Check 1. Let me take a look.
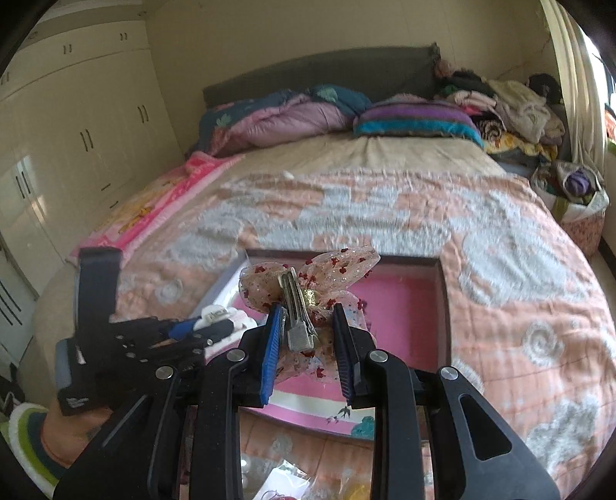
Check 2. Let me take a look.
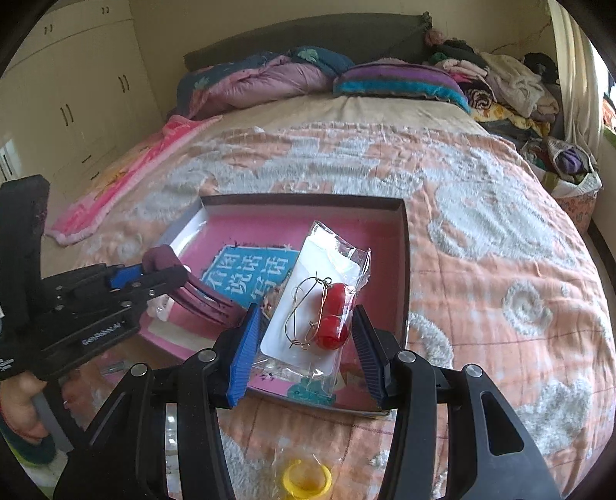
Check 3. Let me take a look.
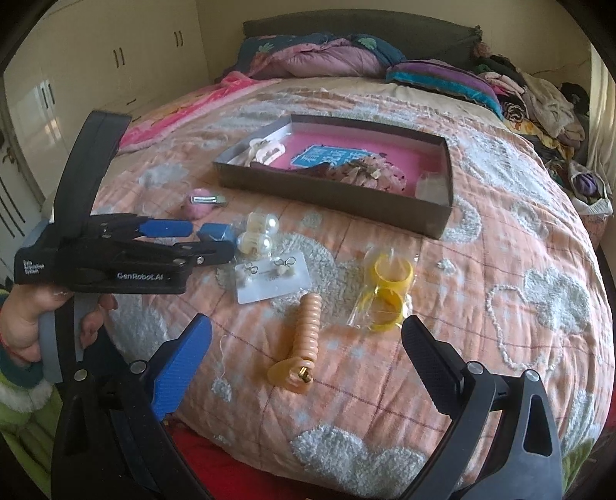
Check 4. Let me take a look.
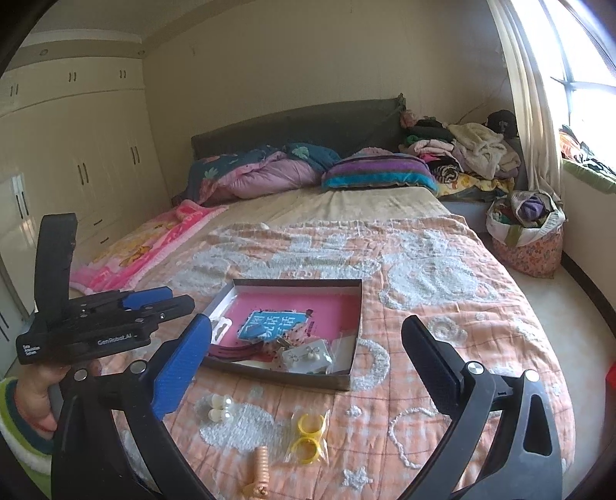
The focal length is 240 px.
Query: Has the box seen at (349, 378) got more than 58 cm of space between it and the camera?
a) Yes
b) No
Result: b
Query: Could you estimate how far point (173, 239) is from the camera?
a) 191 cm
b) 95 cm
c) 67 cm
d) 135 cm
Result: b
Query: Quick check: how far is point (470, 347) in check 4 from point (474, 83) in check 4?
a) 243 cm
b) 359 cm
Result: a
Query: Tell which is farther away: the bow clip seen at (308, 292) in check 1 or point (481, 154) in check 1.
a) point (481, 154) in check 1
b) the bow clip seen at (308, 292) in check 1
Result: a
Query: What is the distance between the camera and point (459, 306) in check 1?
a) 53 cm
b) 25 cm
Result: b
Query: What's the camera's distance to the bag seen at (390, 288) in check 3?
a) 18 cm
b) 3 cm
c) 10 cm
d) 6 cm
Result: a
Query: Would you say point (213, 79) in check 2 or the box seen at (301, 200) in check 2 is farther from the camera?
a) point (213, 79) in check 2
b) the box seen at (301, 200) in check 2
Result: a
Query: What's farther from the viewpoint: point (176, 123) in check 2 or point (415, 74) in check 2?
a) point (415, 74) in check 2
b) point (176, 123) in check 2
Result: b
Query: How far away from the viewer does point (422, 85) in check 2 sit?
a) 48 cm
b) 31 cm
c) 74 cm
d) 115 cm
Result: c
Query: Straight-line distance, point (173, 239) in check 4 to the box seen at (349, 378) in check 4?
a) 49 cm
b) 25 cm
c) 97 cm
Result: c
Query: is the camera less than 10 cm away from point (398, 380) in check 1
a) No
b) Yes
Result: b
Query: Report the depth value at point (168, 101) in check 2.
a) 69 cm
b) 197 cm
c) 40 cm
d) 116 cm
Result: b
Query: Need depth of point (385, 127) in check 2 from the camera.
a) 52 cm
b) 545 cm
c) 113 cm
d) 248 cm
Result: a
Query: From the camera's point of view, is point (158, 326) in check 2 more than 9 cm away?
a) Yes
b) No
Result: a
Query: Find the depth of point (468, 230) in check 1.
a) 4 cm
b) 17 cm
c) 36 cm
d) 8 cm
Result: c
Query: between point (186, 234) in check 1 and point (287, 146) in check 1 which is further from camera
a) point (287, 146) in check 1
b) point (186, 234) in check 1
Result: a
